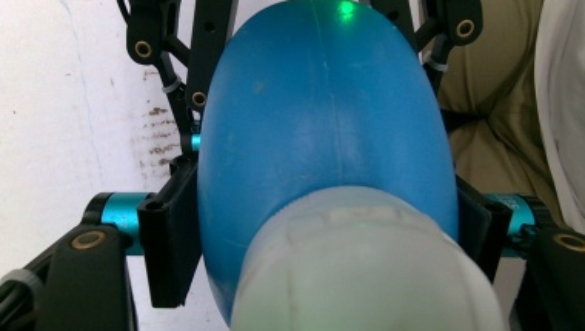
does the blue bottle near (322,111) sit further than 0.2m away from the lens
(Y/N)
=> N.
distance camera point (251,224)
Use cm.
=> 7.1cm.
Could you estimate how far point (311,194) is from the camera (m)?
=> 0.067m.
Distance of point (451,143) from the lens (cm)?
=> 48.6cm.
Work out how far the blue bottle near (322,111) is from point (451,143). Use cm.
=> 47.1cm.
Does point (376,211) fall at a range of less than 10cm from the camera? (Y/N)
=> Y.
